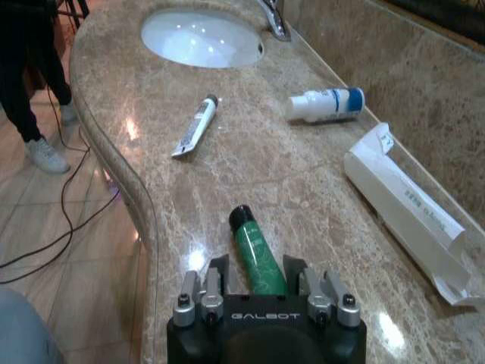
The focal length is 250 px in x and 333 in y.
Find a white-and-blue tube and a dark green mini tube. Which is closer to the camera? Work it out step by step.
White-and-blue tube: at (326, 103), depth: about 38.9 cm
Dark green mini tube: at (252, 246), depth: about 20.8 cm
Compare the depths: 20.8 < 38.9
Closer to the camera: dark green mini tube
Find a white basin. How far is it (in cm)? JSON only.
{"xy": [201, 39], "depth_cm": 74.1}
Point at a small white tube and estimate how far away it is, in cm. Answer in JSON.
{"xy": [195, 125], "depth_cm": 32.5}
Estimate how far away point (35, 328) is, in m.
0.711
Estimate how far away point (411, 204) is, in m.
0.237
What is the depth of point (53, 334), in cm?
88.6
